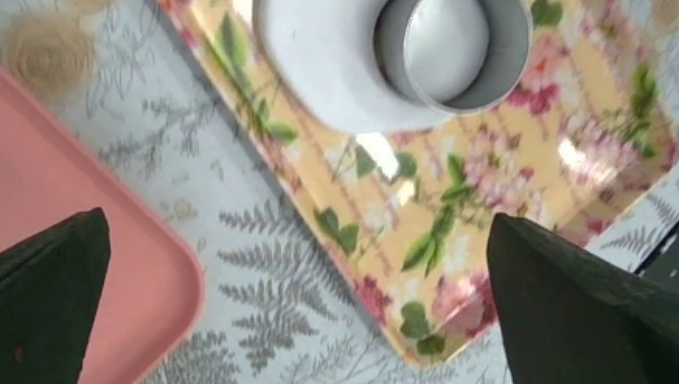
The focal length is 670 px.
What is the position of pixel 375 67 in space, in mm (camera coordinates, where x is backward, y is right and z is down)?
(-332, 18, -62)

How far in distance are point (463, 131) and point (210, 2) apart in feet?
0.50

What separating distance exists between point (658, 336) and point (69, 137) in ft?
0.86

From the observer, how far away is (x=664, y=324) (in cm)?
8.7

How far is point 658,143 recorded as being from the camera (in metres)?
0.41

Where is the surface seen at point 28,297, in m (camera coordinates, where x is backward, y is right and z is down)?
(-0.105, -0.050, 0.017)

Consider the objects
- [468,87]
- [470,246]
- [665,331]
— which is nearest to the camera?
[665,331]

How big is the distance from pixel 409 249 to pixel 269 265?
78 mm

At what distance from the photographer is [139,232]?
316mm

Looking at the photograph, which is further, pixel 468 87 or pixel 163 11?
pixel 468 87

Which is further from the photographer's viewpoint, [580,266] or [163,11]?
[163,11]

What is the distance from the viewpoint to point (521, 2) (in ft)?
1.06

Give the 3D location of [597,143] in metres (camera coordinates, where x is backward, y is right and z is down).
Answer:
(-0.403, 0.153, -0.029)

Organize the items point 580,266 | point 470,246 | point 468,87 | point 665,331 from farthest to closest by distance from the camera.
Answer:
point 470,246 > point 468,87 > point 580,266 > point 665,331

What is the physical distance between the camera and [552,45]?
0.38m

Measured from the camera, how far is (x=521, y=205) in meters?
0.39

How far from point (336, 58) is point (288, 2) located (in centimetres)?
3.6

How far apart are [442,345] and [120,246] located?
185 mm

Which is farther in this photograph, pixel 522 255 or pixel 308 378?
pixel 308 378

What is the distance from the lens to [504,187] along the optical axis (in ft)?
1.26

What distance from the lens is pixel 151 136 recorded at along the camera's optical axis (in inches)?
12.23

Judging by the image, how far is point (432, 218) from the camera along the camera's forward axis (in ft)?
1.22

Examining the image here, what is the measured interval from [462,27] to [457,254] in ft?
0.41
